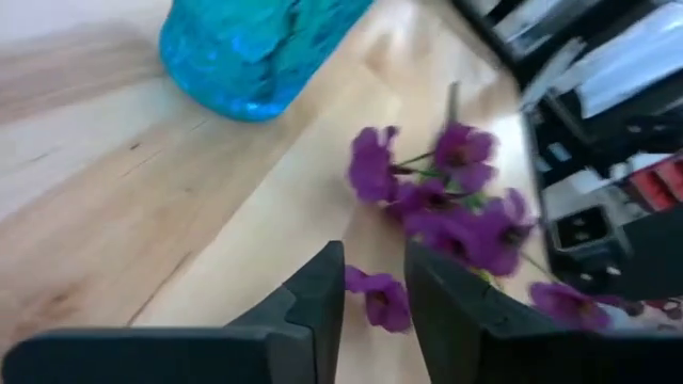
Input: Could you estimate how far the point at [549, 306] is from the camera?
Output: 15.5 cm
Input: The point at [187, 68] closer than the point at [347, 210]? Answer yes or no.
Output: yes
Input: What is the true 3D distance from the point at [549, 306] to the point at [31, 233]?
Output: 19.0 cm
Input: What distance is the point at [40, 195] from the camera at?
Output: 9.2 cm
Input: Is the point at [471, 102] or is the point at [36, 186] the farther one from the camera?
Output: the point at [471, 102]
